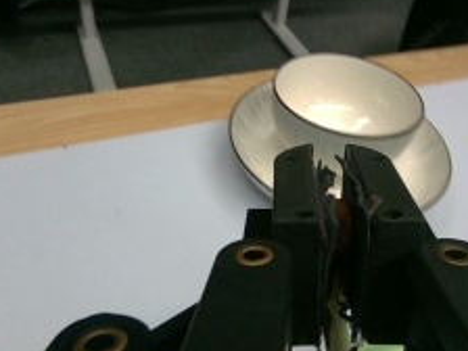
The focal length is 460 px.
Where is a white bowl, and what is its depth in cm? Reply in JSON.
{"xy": [345, 101], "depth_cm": 38.5}
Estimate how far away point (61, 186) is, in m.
0.323
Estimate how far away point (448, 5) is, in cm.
151.8
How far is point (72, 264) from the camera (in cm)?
27.9
